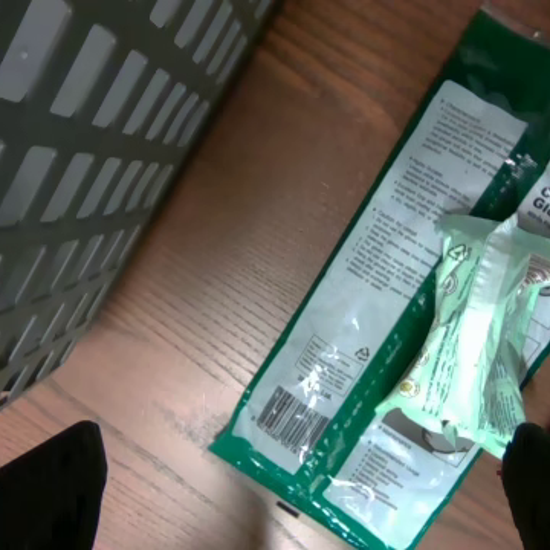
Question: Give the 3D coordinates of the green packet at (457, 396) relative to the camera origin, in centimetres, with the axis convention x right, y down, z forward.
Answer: [7.9, 6.0, 24.6]

